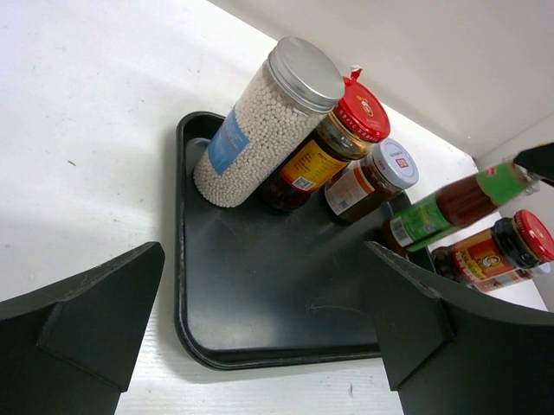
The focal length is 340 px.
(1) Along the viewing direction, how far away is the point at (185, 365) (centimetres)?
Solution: It's about 23.6 cm away.
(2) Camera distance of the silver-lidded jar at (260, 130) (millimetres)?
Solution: The camera is 245 mm from the silver-lidded jar at (260, 130).
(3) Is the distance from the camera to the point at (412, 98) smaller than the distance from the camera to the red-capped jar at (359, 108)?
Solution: no
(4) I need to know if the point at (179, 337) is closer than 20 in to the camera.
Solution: yes
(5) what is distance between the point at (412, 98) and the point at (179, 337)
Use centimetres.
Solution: Straight line: 68.6 cm.
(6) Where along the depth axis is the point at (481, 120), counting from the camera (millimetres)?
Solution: It's 770 mm away.
